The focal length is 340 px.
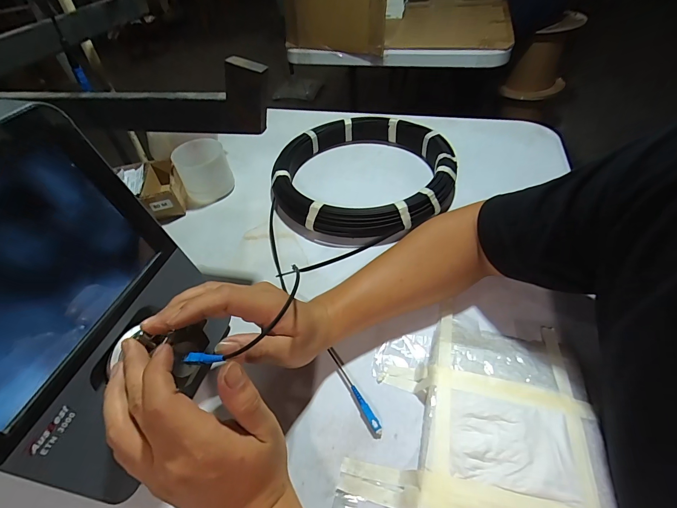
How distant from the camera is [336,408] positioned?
335 mm

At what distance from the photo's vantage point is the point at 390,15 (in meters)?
1.27

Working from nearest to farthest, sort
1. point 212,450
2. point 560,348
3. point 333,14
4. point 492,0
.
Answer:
point 212,450 < point 560,348 < point 333,14 < point 492,0

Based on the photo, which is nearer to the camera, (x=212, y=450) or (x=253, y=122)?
(x=212, y=450)

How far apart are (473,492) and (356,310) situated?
0.581 ft

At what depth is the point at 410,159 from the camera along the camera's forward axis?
24.26 inches

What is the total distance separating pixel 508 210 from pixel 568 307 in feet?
0.46

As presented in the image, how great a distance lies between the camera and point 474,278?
392 mm

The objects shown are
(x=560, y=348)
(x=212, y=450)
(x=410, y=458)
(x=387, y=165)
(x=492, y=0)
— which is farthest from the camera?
(x=492, y=0)

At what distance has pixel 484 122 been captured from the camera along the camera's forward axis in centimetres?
70.8

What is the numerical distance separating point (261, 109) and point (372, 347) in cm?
28.3

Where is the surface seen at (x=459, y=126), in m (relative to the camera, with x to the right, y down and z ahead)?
(0.247, -0.260, 0.687)

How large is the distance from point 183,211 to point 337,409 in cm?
40.2

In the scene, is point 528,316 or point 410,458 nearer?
point 410,458

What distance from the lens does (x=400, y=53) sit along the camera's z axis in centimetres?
102.4

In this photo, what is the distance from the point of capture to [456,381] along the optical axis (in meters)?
0.31

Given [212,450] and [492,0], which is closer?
[212,450]

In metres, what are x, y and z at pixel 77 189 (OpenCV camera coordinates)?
(-0.202, -0.050, 0.260)

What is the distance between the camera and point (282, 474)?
24.7cm

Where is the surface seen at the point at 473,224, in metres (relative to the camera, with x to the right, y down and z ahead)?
(0.151, -0.033, 0.377)

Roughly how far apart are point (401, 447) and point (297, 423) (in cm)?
10.1

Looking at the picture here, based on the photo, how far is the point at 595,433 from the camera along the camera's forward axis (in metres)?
0.28

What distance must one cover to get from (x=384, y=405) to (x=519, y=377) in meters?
0.13
